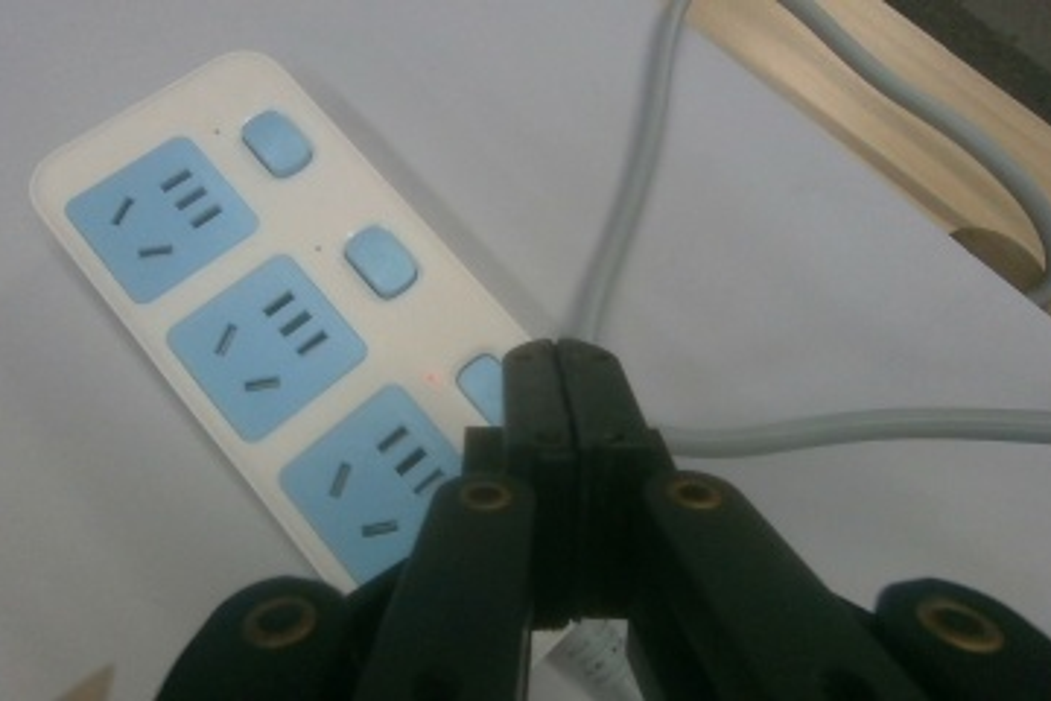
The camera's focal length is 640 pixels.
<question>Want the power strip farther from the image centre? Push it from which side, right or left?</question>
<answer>right</answer>
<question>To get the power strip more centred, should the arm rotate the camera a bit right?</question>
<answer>no</answer>
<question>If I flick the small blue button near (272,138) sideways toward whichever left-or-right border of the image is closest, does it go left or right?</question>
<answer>left</answer>
